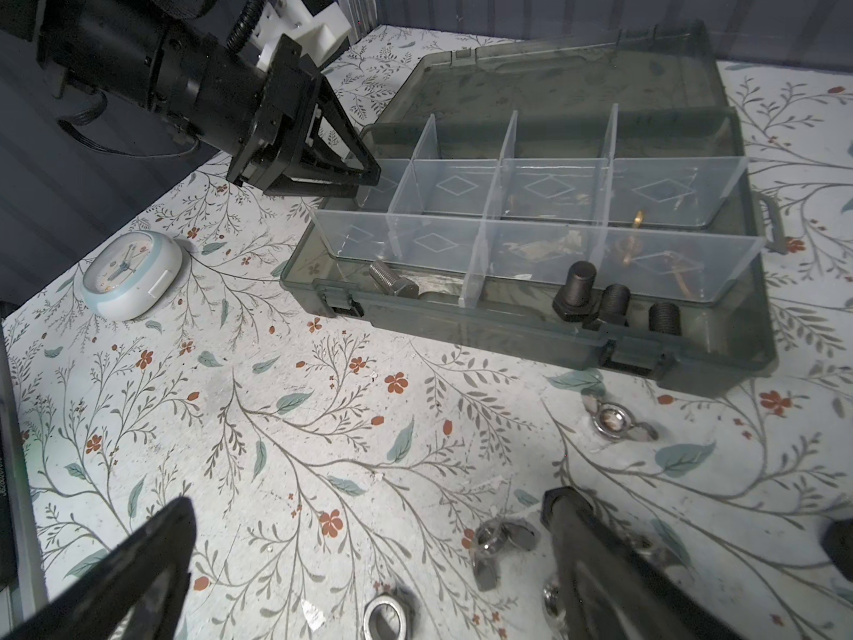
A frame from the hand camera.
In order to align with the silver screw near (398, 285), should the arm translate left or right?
From what I can see, right.

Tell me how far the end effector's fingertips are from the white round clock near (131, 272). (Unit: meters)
Something like 0.38 meters.

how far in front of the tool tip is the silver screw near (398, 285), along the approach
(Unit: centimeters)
About 20 centimeters along the axis.

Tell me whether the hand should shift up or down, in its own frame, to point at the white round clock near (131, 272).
Shift down.

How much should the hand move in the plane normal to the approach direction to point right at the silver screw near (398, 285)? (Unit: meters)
It's 0.02 meters right and 0.02 meters down.

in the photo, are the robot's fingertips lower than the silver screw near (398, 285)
Yes.

